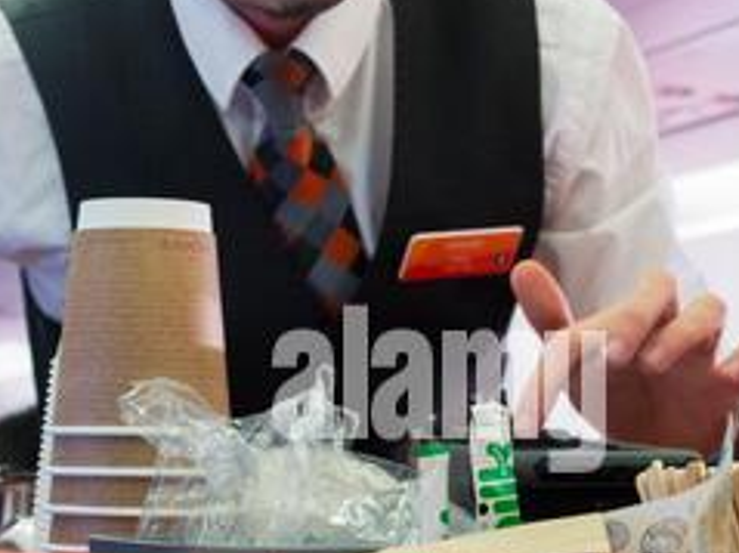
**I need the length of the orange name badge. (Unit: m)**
0.08 m

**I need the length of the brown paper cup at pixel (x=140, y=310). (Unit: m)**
0.12 m

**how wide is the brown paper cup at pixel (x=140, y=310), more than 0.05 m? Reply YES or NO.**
YES

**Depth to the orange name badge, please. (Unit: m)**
1.88 m

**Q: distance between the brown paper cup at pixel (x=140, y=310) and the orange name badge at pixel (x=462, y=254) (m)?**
0.42 m

